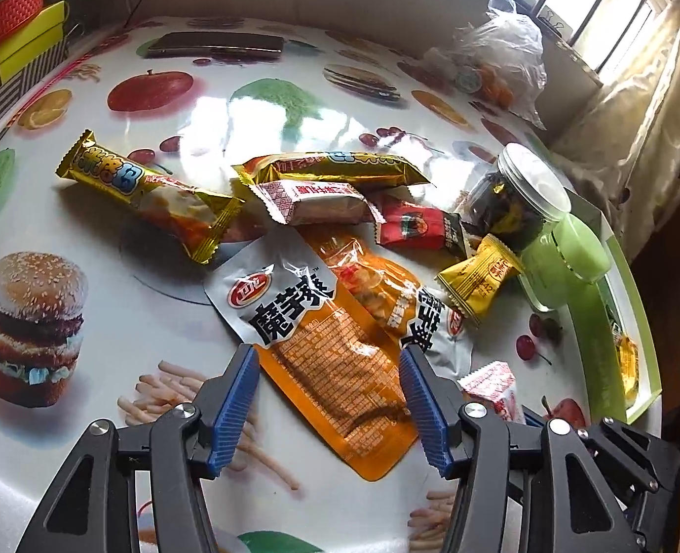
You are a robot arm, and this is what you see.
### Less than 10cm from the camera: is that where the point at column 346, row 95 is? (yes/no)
No.

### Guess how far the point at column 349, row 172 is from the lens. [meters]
About 0.175m.

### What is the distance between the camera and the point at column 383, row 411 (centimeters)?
About 12.5cm.

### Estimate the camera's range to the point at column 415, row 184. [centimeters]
About 19.7cm.

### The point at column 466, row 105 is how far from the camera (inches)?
About 14.6in.

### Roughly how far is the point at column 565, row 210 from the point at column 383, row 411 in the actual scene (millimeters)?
About 184mm.

